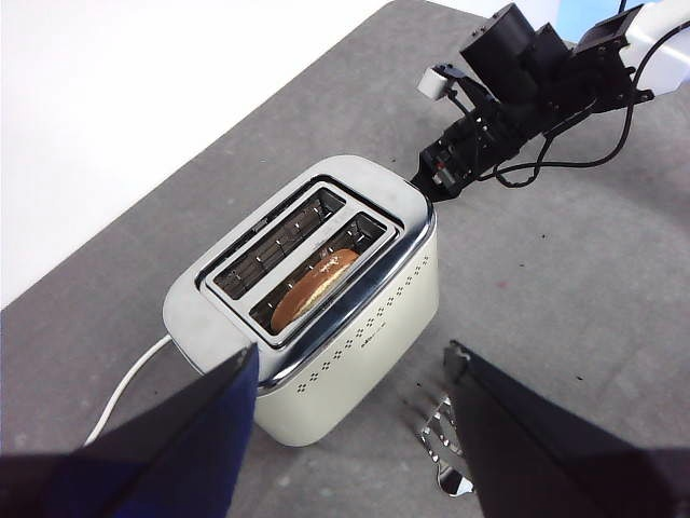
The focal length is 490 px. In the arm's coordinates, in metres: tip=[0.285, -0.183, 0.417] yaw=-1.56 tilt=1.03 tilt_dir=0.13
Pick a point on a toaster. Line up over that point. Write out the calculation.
Toaster: at (329, 356)
Going straight down, the gripper lands: below the image
Gap right in the image ≈ -0.067 m
Gap up in the image ≈ 0.127 m
Image right, in the arm's axes = (cos(yaw), sin(yaw)) = (cos(-1.56), sin(-1.56)) = (0.011, -1.000)
Image up, in the arm's axes = (-sin(yaw), cos(yaw)) = (1.000, 0.011)
Move = gap right * image right + gap up * image up = -0.067 * (0.011, -1.000) + 0.127 * (1.000, 0.011) = (0.126, 0.068) m
Target = tip + move = (0.285, -0.183) + (0.126, 0.068) = (0.411, -0.115) m
Distance to move = sqrt(0.126^2 + 0.068^2) = 0.143 m
Already lined up (within 0.02 m)? 0.143 >= 0.02, so no
